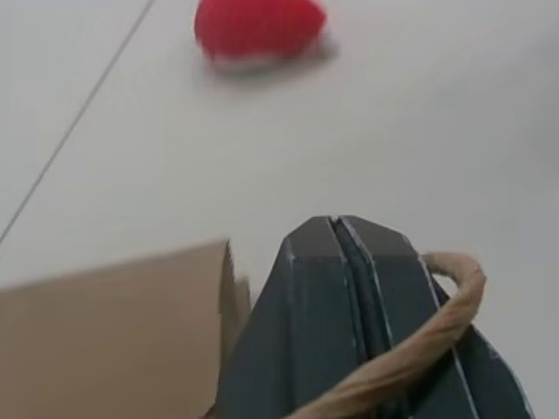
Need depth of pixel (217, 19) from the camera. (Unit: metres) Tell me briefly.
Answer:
It's roughly 0.344 meters from the lens.
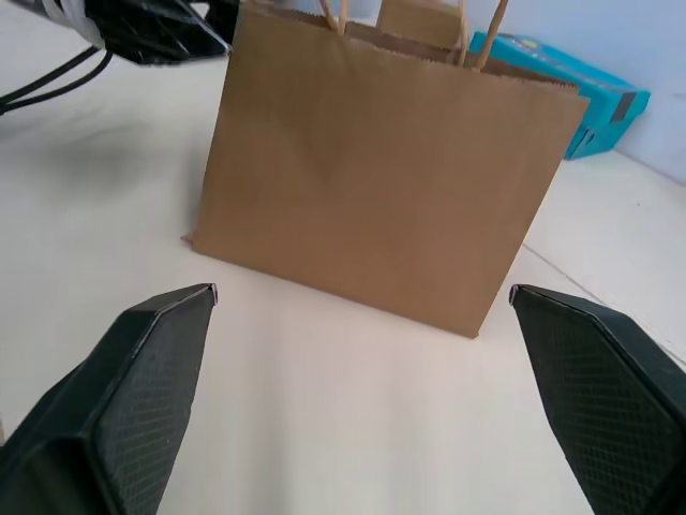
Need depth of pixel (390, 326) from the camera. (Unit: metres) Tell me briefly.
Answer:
It's roughly 0.269 meters from the lens.
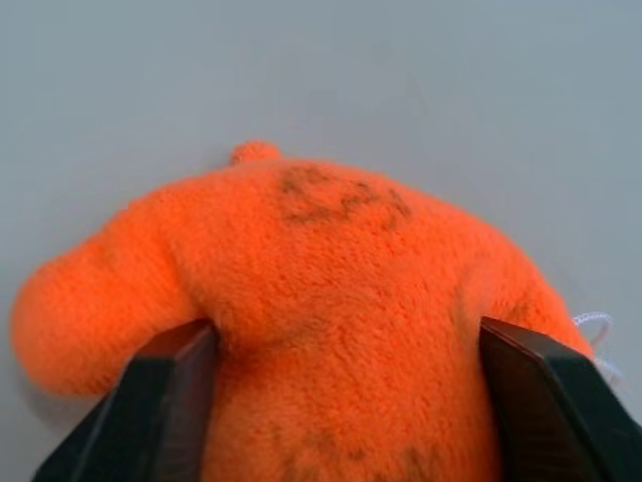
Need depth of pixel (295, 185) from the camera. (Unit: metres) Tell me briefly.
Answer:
It's roughly 0.097 meters from the lens.
